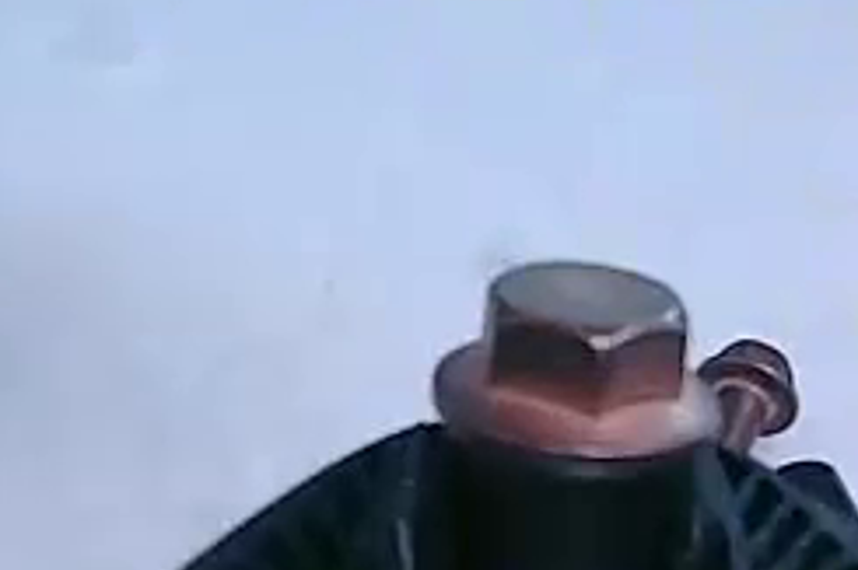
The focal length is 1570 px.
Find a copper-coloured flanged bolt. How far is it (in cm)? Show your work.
Position in the image: (747, 379)
Edges: (737, 345), (766, 435)
Size in pixels = √((766 − 737)² + (435 − 345)²) = 95 px
Physical size ≈ 1.8 cm
Depth = focal length × physical size / size in pixels = 1570 × 1.8 / 95 = 29.7 cm
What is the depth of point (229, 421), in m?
0.307
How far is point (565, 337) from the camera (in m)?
0.122
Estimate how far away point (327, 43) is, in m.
0.423
